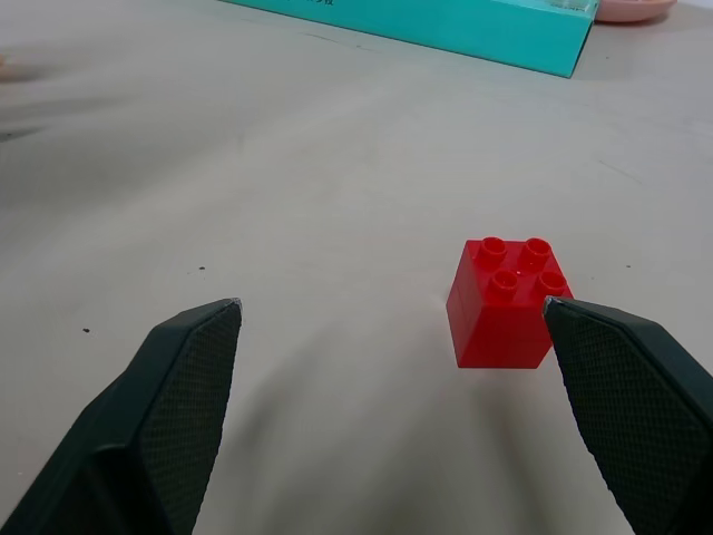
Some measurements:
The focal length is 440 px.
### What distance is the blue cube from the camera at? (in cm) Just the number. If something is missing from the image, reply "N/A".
N/A

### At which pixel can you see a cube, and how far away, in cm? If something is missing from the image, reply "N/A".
(507, 302), 13.0 centimetres

